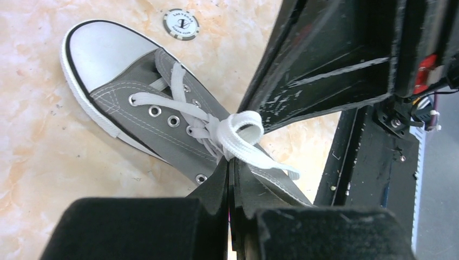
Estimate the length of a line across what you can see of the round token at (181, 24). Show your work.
Real span: about 4.0 cm
Edges: (166, 13), (196, 35)
Span in pixels = sqrt((196 - 166)^2 + (35 - 13)^2) = 37 px
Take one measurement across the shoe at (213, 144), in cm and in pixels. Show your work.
Real span: about 21.6 cm
Edges: (64, 40), (297, 203)
Span in pixels = sqrt((297 - 64)^2 + (203 - 40)^2) = 284 px
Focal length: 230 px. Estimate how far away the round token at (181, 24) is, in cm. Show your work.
Depth = focal length * real span / span in pixels = 230 * 4.0 / 37 = 24.9 cm
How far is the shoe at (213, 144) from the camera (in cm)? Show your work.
Depth = focal length * real span / span in pixels = 230 * 21.6 / 284 = 17.5 cm
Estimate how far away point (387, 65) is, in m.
0.111
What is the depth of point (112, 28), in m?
0.187
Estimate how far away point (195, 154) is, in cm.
18.3
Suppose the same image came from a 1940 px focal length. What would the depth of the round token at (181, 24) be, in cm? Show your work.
Depth = focal length * real span / span in pixels = 1940 * 4.0 / 37 = 209.7 cm
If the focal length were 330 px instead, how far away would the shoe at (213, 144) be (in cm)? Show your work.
Depth = focal length * real span / span in pixels = 330 * 21.6 / 284 = 25.1 cm
